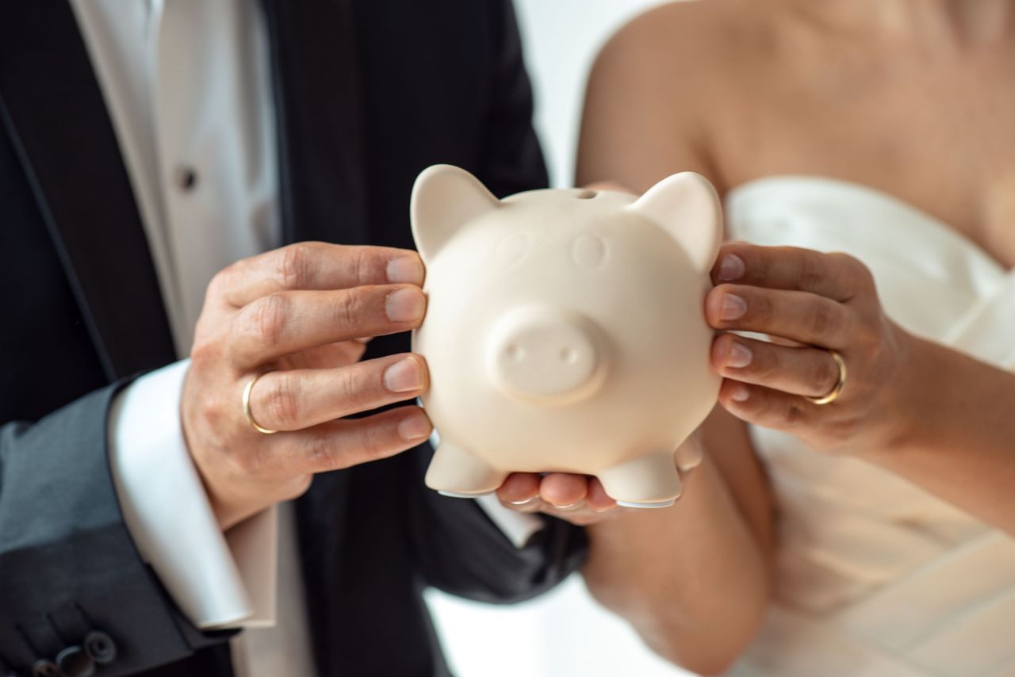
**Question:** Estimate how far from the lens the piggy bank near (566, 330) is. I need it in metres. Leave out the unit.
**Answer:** 0.511

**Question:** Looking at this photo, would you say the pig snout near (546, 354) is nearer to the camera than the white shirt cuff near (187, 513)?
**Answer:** yes

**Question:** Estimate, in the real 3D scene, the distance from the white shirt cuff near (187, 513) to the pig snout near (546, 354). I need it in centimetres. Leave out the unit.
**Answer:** 18.7

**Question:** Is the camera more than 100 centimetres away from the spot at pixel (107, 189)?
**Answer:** no

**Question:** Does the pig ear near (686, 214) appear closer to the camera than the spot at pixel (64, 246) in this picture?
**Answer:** yes

